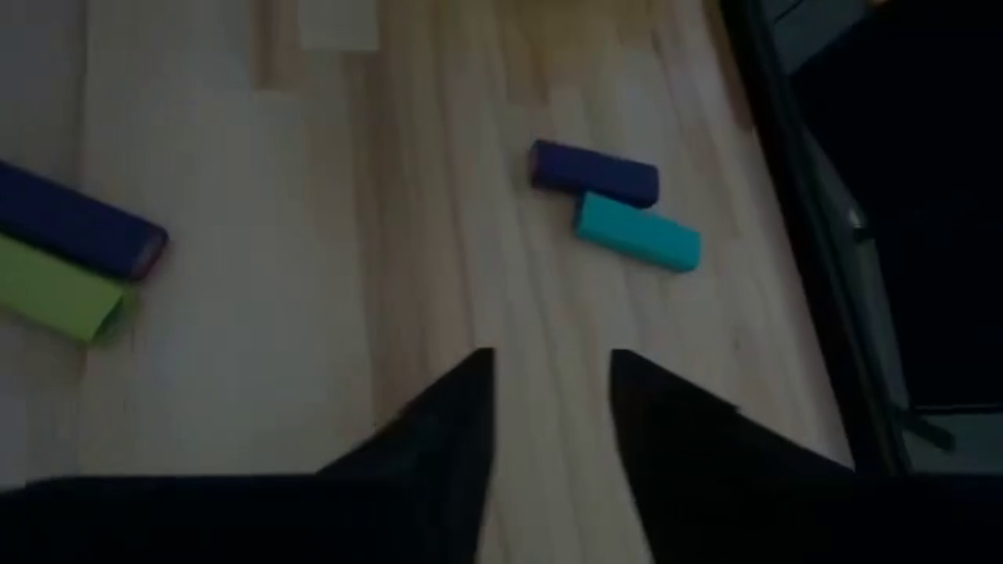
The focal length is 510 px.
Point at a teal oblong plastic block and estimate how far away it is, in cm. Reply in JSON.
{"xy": [638, 234], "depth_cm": 28.2}
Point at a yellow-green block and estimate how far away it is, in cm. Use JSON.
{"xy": [54, 292], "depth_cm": 19.2}
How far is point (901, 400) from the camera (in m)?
1.386
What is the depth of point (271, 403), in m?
0.217
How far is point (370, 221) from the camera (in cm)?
25.1
